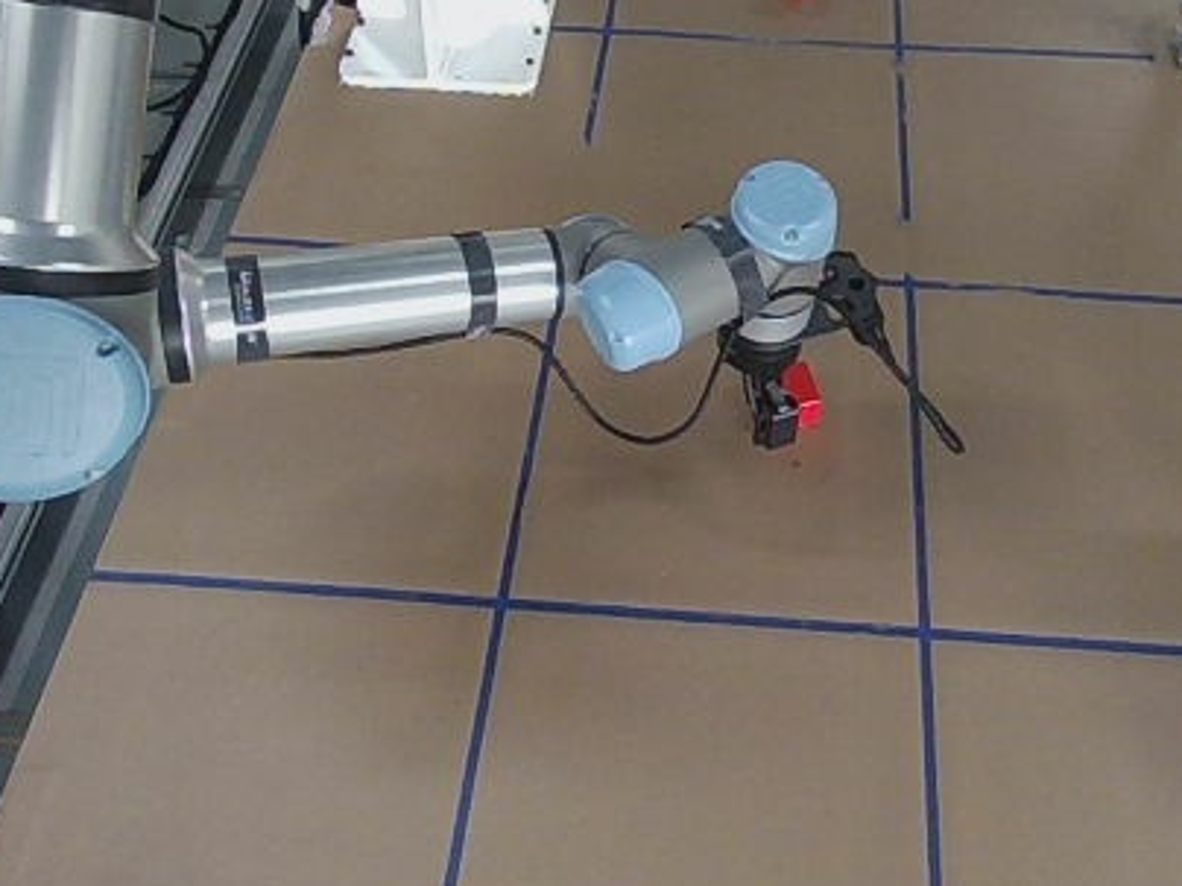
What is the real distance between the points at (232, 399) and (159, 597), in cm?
21.6
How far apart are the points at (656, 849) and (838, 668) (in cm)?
22.0
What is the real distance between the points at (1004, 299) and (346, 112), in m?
0.857
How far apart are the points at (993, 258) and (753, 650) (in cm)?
54.2
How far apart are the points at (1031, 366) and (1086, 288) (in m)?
0.130
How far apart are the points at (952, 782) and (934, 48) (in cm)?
93.4
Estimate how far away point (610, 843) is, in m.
0.908
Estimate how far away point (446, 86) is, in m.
1.408
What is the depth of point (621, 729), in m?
0.960
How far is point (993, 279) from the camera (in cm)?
124.4
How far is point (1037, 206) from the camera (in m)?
1.309
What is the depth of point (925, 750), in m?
0.950
